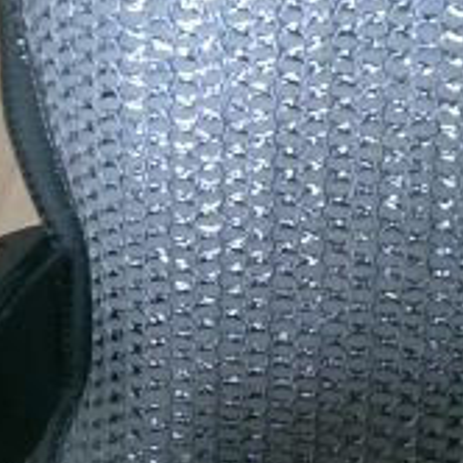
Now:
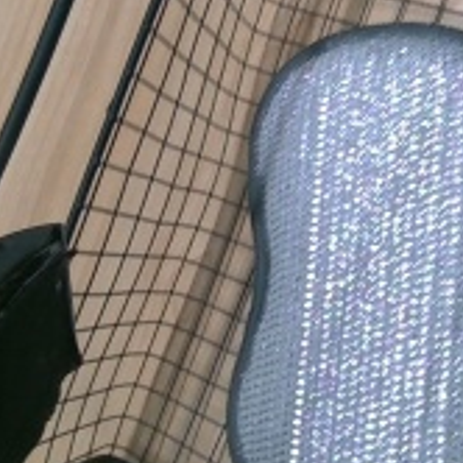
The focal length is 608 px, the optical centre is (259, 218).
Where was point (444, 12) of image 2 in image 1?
out of view
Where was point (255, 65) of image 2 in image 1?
out of view
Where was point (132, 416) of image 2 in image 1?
out of view
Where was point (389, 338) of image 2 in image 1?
out of view
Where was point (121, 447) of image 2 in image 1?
out of view
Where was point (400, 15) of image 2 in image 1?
out of view
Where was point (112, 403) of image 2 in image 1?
out of view
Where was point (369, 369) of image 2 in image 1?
out of view
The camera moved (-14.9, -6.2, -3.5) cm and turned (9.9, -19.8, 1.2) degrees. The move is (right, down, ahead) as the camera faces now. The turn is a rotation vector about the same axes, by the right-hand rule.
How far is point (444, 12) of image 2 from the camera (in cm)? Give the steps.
Match in image 1: out of view, so can't triangulate
Estimated depth ≈ 21.2 cm
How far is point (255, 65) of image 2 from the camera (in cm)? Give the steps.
Match in image 1: out of view, so can't triangulate
Estimated depth ≈ 23.8 cm
